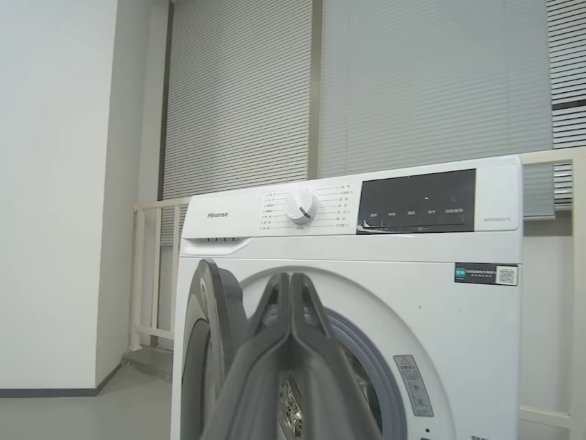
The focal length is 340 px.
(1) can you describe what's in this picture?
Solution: a gripper is in front of a white hisense front-loading appliance, with a pale railing and window blinds behind it.
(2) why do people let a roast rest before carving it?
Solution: resting helps the meat hold on to its juices when you slice it.
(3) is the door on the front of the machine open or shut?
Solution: it's open
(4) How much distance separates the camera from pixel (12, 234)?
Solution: Its depth is about 1494mm.
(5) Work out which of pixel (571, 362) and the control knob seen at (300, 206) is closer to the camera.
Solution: The control knob seen at (300, 206) sits closer.
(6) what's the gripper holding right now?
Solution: nothing that i can see
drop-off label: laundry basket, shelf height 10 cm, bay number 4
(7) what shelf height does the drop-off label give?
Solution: the label gives a shelf height of 10 cm.
